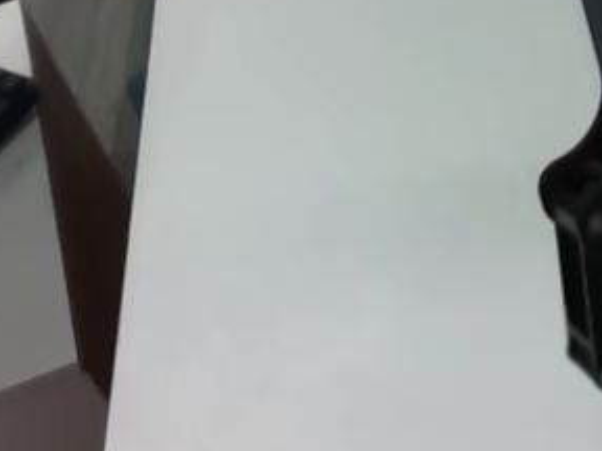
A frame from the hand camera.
From the surface at (354, 36), how far is the surface at (136, 299)? [centimeters] Format: JSON -> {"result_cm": 14}
Distance, the surface at (44, 274) to the surface at (502, 324)? [centimeters] Format: JSON -> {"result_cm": 43}
What is the depth value of the surface at (490, 84)? [centimeters] Format: JSON -> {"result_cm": 47}
I want the one farther from the camera, the surface at (44, 274) or the surface at (502, 324). Format: JSON -> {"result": "surface at (44, 274)"}
Give me the range from the camera to the surface at (354, 36). [centimeters] Format: JSON -> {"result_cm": 51}
Is the surface at (136, 299) less than 100 cm out from the lens? Format: JSON -> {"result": true}
